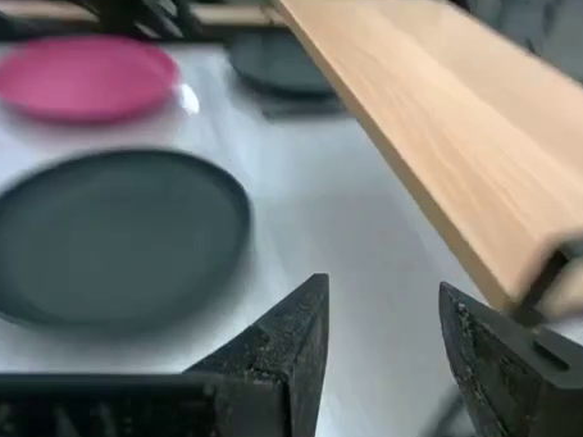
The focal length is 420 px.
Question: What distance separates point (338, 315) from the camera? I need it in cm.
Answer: Point (338, 315) sits about 29.7cm away.

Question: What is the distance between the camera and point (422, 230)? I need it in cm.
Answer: Looks like 37.0cm.

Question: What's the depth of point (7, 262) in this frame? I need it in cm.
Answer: The depth is 30.3cm.

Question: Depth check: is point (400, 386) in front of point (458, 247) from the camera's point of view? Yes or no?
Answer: No

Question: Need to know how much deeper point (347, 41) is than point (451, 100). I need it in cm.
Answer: Just about 5.8cm.

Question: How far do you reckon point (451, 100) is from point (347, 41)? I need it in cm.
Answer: That's roughly 10.1cm.

